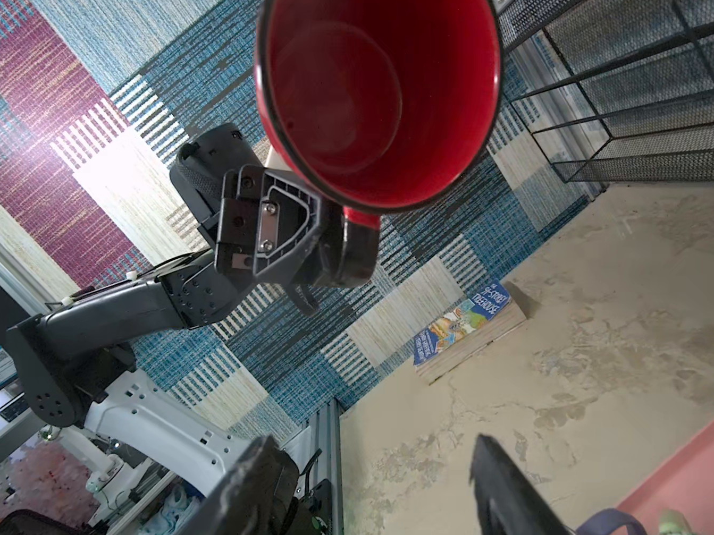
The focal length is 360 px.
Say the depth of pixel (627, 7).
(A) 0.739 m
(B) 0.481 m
B
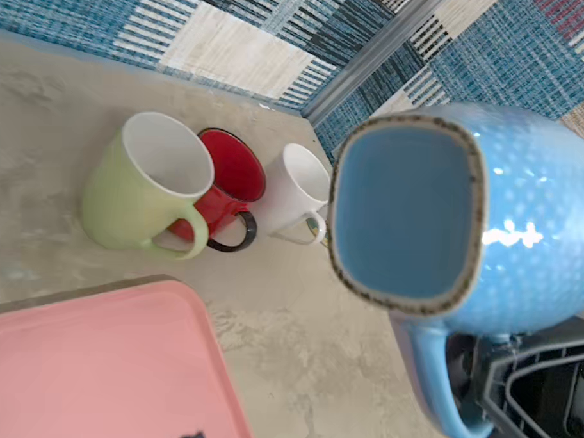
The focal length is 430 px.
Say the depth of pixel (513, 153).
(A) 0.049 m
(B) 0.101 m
B
